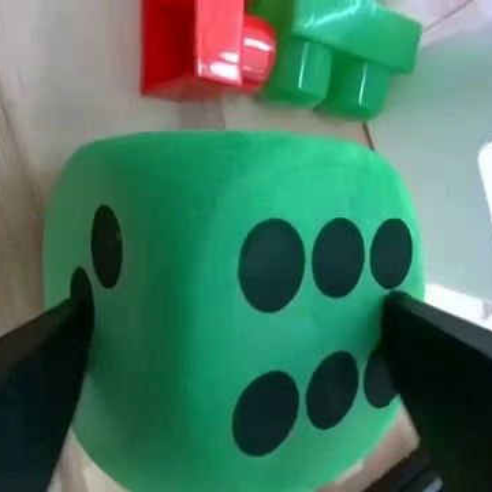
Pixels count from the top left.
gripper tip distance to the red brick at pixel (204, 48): 3 inches.
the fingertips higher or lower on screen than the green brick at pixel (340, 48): Lower.
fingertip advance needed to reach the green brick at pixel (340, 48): 3 inches.
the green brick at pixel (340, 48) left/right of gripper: Right.
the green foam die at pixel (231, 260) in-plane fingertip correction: Left by 0 inches, up by 1 inch.
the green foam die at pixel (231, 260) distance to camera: 3 inches.
